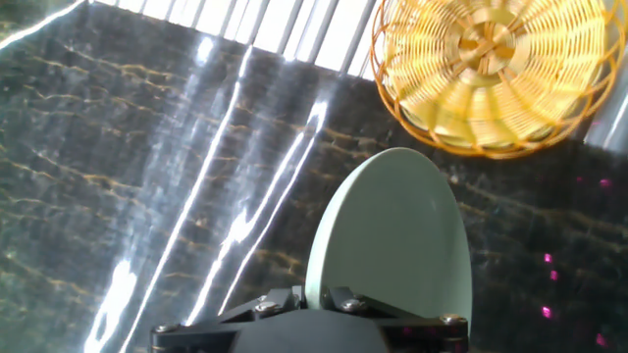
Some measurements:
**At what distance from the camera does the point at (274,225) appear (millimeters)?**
492 millimeters

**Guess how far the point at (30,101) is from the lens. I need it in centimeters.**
59.7 centimeters

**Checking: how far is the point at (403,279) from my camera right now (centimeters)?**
24.2 centimeters

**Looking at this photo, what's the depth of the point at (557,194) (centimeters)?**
41.3 centimeters

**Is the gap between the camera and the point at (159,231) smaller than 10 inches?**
nope

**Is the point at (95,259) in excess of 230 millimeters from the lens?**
yep

